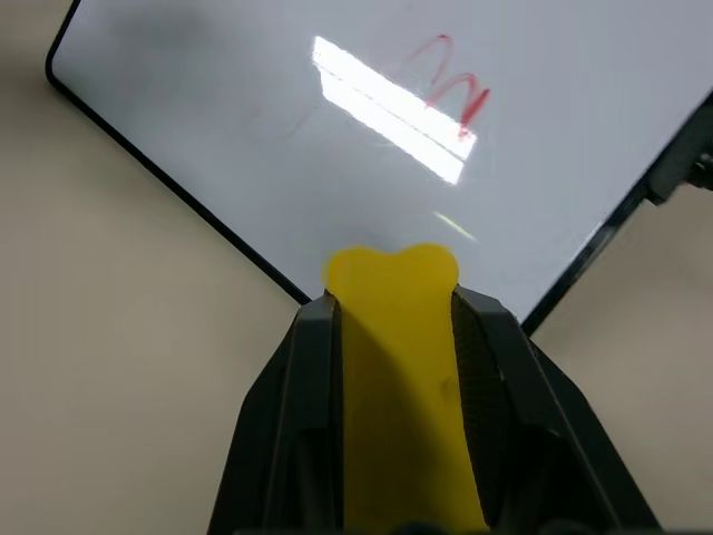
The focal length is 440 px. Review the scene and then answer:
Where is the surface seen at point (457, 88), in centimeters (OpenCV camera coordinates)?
(4.0, -6.6, 16.2)

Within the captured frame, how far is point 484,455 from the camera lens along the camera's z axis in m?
0.072

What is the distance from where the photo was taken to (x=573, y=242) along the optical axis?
5.91 inches

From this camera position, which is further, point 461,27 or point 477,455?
point 461,27

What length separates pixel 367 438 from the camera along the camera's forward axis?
0.084 metres

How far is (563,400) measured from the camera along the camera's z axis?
65 mm

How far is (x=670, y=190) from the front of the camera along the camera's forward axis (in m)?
0.143

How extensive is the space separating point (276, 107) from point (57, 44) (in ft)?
0.463

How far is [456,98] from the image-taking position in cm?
16.3

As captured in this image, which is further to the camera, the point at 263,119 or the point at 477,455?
the point at 263,119

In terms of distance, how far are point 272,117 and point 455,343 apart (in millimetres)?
135

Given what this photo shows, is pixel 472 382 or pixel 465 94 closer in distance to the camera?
pixel 472 382

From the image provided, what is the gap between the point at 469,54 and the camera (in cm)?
16.1

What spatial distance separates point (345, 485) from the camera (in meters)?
0.082

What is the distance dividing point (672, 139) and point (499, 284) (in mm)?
72

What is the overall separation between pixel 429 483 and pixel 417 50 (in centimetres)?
14.9

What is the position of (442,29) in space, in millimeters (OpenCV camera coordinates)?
(34, -89, 163)

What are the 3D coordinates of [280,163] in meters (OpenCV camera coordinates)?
(-0.030, -0.044, 0.185)

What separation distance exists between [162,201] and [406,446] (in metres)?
0.158

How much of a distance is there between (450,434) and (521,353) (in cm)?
2.4

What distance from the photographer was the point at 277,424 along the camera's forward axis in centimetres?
6.2
